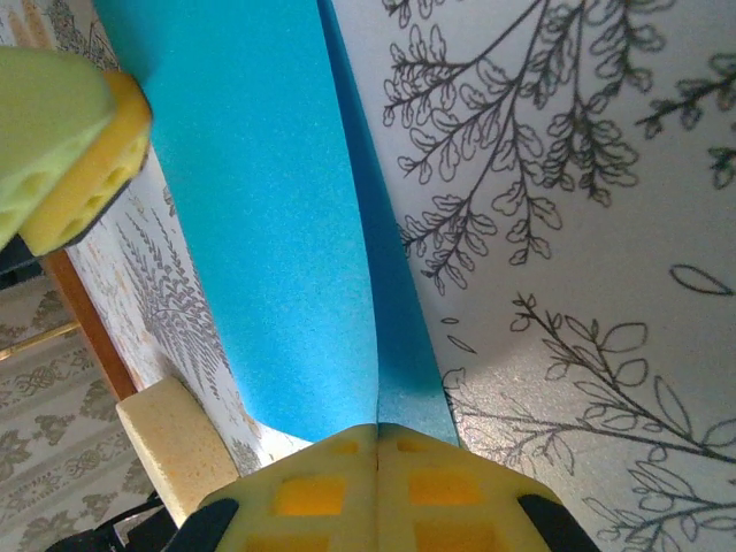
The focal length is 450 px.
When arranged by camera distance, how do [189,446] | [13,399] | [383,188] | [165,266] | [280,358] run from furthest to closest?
[13,399]
[189,446]
[165,266]
[280,358]
[383,188]

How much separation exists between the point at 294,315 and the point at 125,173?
0.08 metres

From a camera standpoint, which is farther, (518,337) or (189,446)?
(189,446)

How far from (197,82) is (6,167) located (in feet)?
0.14

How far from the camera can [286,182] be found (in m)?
0.09

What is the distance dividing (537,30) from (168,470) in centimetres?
26.6

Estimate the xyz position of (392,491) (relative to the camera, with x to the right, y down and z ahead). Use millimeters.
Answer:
(3, 31, 65)

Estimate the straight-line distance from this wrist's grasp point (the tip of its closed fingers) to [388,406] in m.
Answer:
0.009

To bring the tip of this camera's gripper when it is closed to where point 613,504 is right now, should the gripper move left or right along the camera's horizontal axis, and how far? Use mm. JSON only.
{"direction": "right", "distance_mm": 35}

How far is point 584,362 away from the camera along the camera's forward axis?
0.06 meters

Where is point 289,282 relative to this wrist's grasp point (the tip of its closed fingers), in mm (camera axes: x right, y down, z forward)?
(-21, -34, 16)

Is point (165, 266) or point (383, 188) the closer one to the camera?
point (383, 188)

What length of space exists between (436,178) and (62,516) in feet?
2.60

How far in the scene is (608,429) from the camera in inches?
2.43

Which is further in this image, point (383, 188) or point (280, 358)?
point (280, 358)

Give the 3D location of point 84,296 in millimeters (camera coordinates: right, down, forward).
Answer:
(-298, 21, 463)

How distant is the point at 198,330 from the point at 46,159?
0.11 meters

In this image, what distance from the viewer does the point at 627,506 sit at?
6.5cm

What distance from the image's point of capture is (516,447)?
0.253 ft

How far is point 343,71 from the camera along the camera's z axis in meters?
0.07

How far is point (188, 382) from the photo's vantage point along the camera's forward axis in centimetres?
26.2

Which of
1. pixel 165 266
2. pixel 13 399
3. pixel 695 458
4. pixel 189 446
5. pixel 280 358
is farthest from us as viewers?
pixel 13 399

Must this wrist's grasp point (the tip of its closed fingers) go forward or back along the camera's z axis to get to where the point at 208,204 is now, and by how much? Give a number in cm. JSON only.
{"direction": "forward", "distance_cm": 3.3}

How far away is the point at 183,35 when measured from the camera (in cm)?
9.9

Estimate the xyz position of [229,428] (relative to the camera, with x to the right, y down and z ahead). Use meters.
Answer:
(-0.074, 0.079, 0.232)

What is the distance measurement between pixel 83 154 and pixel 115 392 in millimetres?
436

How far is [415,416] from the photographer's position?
0.09 m
